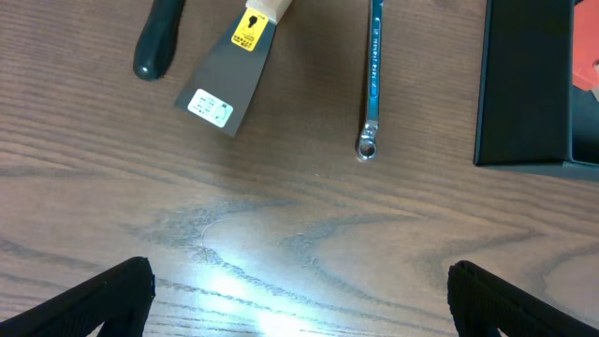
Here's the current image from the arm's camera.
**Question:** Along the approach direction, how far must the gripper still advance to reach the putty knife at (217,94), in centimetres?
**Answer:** approx. 15.8 centimetres

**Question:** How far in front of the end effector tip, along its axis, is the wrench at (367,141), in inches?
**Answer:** approx. 6.0 inches

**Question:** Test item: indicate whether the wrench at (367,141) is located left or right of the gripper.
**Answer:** right

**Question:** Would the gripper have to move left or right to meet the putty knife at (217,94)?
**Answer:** left

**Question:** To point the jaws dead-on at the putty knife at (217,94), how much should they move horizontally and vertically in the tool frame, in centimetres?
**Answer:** left: 6.3 centimetres, up: 2.2 centimetres

